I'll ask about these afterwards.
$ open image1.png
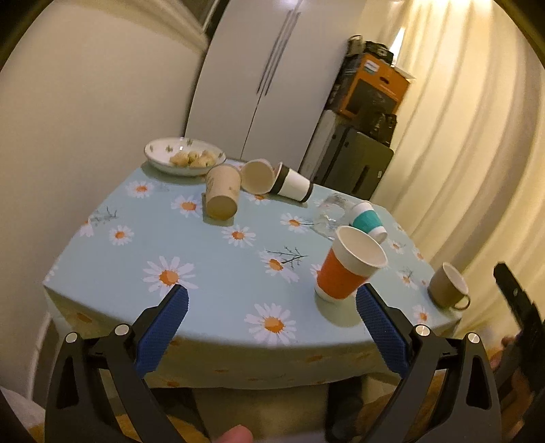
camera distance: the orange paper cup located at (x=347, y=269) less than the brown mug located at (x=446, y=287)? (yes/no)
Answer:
Yes.
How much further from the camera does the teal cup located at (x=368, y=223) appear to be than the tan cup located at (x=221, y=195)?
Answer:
11.4 cm.
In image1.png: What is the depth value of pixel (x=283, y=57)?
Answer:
118.6 cm.
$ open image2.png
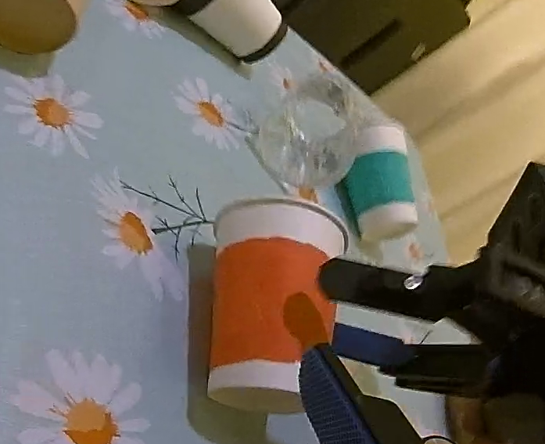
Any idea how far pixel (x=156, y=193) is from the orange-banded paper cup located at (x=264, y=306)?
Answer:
9.2 cm.
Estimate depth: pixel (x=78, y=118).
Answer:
23.6 cm.
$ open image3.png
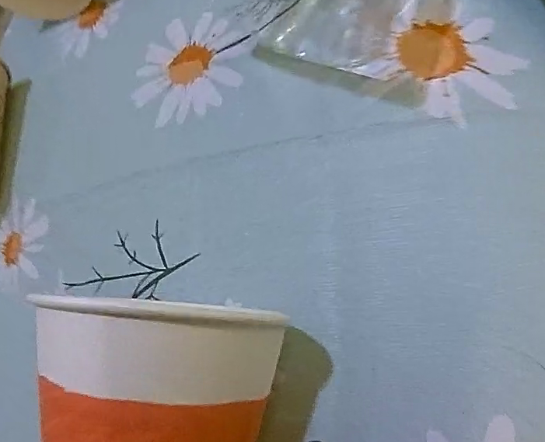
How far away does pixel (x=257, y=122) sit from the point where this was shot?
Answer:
18.2 cm.
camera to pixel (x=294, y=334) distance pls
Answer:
15.1 cm.
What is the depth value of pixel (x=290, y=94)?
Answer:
17.9 cm.
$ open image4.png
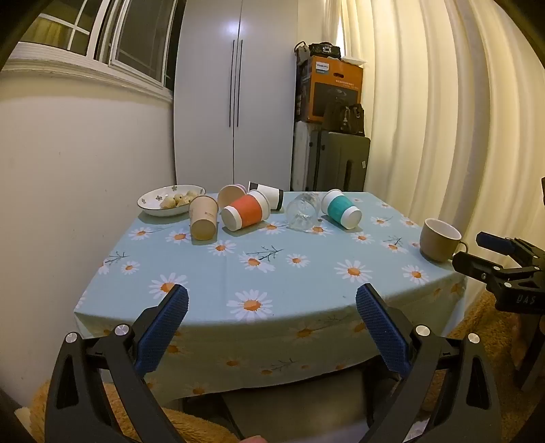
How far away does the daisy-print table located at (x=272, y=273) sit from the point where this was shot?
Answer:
33.3 cm.
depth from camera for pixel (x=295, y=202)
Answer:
50.0 cm.
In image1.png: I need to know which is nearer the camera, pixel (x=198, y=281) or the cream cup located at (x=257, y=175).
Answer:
Pixel (x=198, y=281).
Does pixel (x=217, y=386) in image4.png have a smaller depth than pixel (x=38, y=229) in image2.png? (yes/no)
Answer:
No.
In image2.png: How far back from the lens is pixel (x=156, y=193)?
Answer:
25.8 cm.
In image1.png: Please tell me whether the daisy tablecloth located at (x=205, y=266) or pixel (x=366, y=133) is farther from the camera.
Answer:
Pixel (x=366, y=133).
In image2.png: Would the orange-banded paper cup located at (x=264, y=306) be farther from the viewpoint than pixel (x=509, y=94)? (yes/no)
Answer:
No.
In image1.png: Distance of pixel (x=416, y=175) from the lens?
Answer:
105.1 cm.
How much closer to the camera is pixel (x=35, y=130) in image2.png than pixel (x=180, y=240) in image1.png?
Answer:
6.4 cm.
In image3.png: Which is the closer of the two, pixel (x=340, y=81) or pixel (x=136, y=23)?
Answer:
Pixel (x=340, y=81).
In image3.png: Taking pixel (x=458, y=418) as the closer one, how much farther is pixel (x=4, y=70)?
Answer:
12.7 cm.
